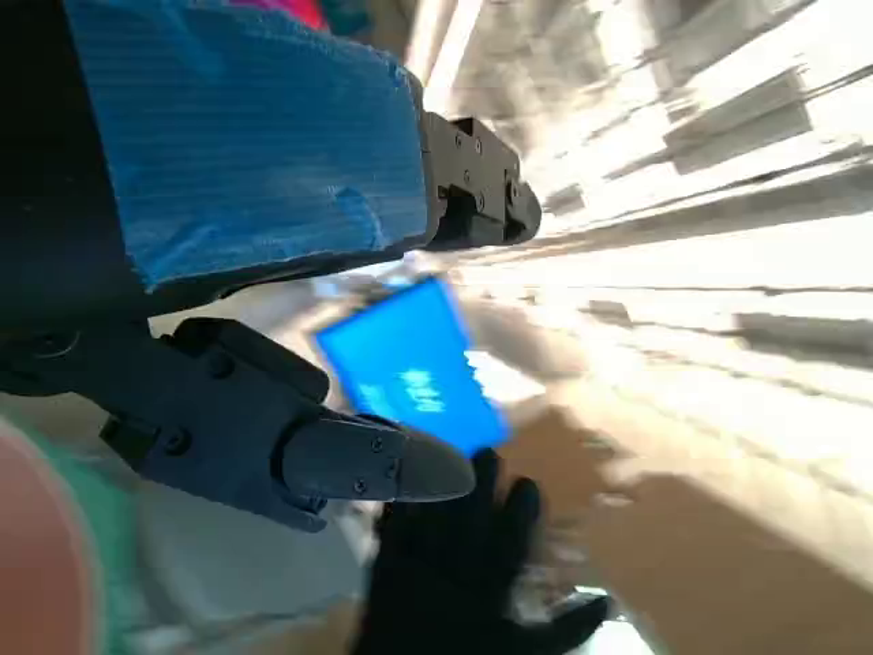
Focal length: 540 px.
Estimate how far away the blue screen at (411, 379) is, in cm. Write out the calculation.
Actual size ≈ 37.6 cm
Opposite edges: (351, 405), (467, 356)
Size in the image = √((467 - 351)² + (405 - 356)²) = 126 px
Distance from the camera = focal length × actual size / size in the image = 540 × 37.6 / 126 = 161.1 cm
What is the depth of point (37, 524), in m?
0.30
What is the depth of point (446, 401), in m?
1.58
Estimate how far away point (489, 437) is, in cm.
167.6
